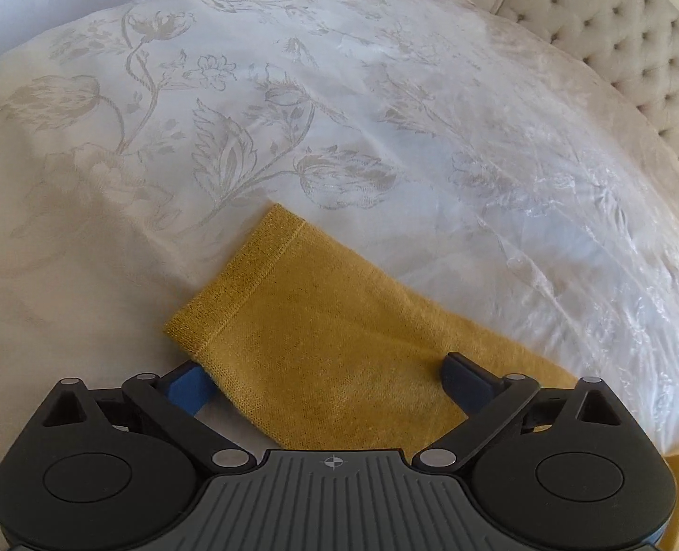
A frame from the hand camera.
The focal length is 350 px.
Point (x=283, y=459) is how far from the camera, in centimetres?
I'd estimate 6.0 centimetres.

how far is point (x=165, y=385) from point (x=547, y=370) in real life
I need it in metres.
It's about 0.180 metres.

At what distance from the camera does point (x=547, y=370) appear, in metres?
I'd estimate 0.161 metres.

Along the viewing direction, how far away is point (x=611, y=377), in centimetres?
Estimated at 18.4 centimetres.

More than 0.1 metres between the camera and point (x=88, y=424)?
No

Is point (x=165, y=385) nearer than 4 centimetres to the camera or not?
No

